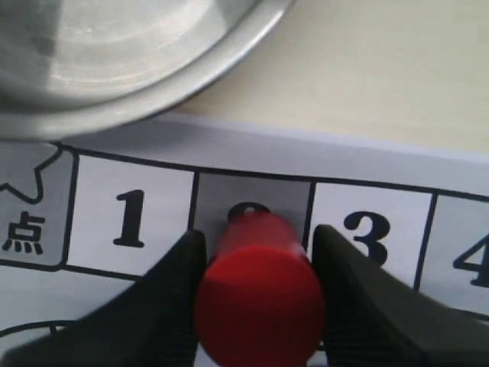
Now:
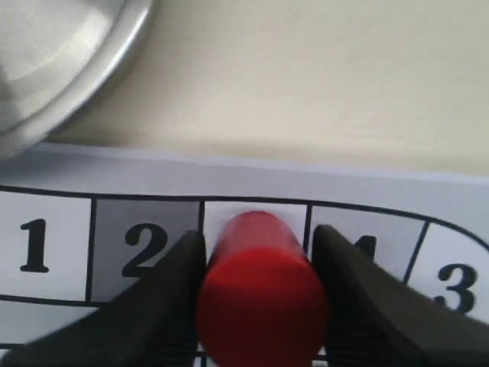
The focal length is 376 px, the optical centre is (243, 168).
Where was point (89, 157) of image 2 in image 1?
[195, 126]
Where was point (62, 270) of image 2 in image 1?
[157, 246]
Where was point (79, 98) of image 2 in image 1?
[235, 52]
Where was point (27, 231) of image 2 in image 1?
[123, 202]
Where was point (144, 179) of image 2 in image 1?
[253, 155]
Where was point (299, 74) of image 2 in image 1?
[433, 51]
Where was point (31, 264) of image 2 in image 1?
[125, 238]
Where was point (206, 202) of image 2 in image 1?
[317, 184]
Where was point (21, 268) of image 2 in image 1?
[114, 241]
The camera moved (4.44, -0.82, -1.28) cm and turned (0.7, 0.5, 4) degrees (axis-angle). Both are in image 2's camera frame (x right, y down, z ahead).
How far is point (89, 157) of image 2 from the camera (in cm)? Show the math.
Same point in image 1: (195, 126)
Lens distortion: small
With the camera's turn undone = (195, 126) rotated by (-0.7, -0.5, -4) degrees = (189, 134)
Disparity in x = 189 − 89 = 100 px
Pixels from centre = 189 − 243 = -54 px
Depth = (focal length × move right − pixels from centre × move ahead) ÷ disparity = (376 × 4.44 − (-54) × (-1.28)) ÷ 100 = (1669.44 − 69.12) ÷ 100 = 1600.32 ÷ 100 = 16.0 cm
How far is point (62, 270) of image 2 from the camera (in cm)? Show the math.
Same point in image 1: (157, 246)
Lens distortion: small
With the camera's turn undone = (157, 246) rotated by (-0.7, -0.5, -4) degrees = (159, 257)
Disparity in x = 159 − 62 = 97 px
Pixels from centre = 159 − 243 = -84 px
Depth = (focal length × move right − pixels from centre × move ahead) ÷ disparity = (376 × 4.44 − (-84) × (-1.28)) ÷ 97 = (1669.44 − 107.52) ÷ 97 = 1561.92 ÷ 97 = 16.1 cm
